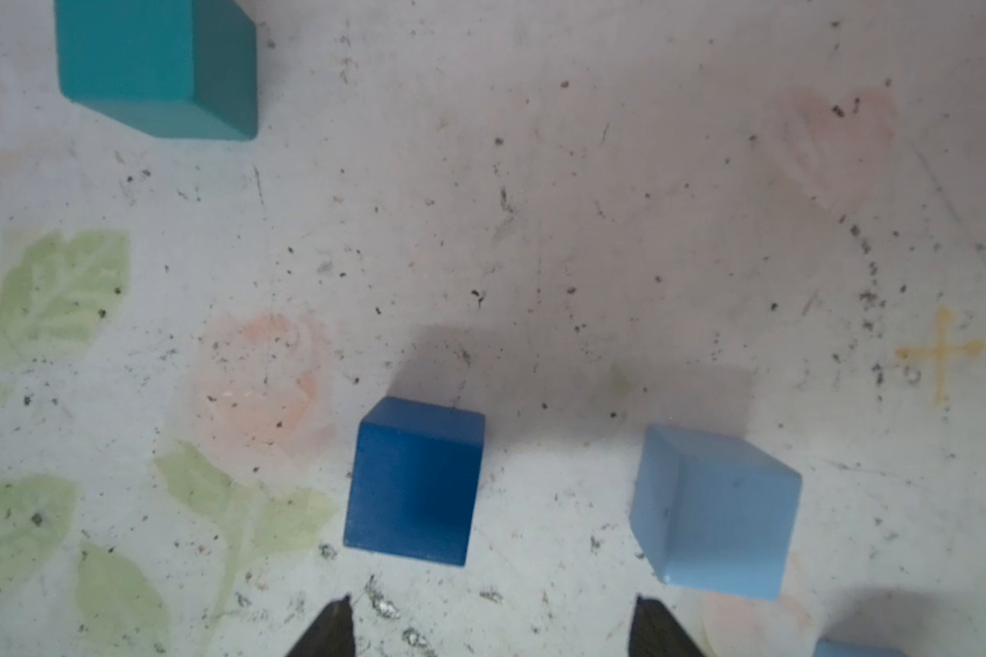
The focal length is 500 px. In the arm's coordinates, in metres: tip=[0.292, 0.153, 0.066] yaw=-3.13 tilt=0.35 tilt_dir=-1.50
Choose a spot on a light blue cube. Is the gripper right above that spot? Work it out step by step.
Light blue cube: at (713, 507)
Spot straight below the gripper: (492, 496)
Offset right in the picture ~ 0.054 m
Offset up in the picture ~ 0.008 m, after correcting for the viewing angle (in raw pixels, the point is below the landing spot)
Picture right, in the arm's axes = (cos(yaw), sin(yaw)) = (cos(-3.13), sin(-3.13)) = (-1.000, -0.012)
Picture up, in the arm's axes = (-sin(yaw), cos(yaw)) = (0.012, -1.000)
Move = offset right * picture right + offset up * picture up = 0.054 * (-1.000, -0.012) + 0.008 * (0.012, -1.000) = (-0.054, -0.009) m
Goal = tip + move = (0.292, 0.153) + (-0.054, -0.009) = (0.238, 0.144) m
Distance to move = sqrt((-0.054)**2 + (-0.009)**2) = 0.055 m
Lined up (within 0.02 m)? 0.055 >= 0.02, so no
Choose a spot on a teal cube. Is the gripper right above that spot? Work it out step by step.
Teal cube: at (153, 31)
Spot straight below the gripper: (492, 496)
Offset right in the picture ~ -0.071 m
Offset up in the picture ~ 0.110 m
Picture right, in the arm's axes = (cos(yaw), sin(yaw)) = (cos(-3.13), sin(-3.13)) = (-1.000, -0.012)
Picture up, in the arm's axes = (-sin(yaw), cos(yaw)) = (0.012, -1.000)
Move = offset right * picture right + offset up * picture up = -0.071 * (-1.000, -0.012) + 0.110 * (0.012, -1.000) = (0.072, -0.109) m
Goal = tip + move = (0.292, 0.153) + (0.072, -0.109) = (0.364, 0.044) m
Distance to move = sqrt(0.072**2 + (-0.109)**2) = 0.131 m
Lined up (within 0.02 m)? 0.131 >= 0.02, so no
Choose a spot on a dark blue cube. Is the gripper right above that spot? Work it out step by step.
Dark blue cube: at (419, 441)
Spot straight below the gripper: (492, 496)
Offset right in the picture ~ -0.017 m
Offset up in the picture ~ 0.024 m
Picture right, in the arm's axes = (cos(yaw), sin(yaw)) = (cos(-3.13), sin(-3.13)) = (-1.000, -0.012)
Picture up, in the arm's axes = (-sin(yaw), cos(yaw)) = (0.012, -1.000)
Move = offset right * picture right + offset up * picture up = -0.017 * (-1.000, -0.012) + 0.024 * (0.012, -1.000) = (0.017, -0.024) m
Goal = tip + move = (0.292, 0.153) + (0.017, -0.024) = (0.309, 0.129) m
Distance to move = sqrt(0.017**2 + (-0.024)**2) = 0.029 m
Lined up (within 0.02 m)? 0.029 >= 0.02, so no
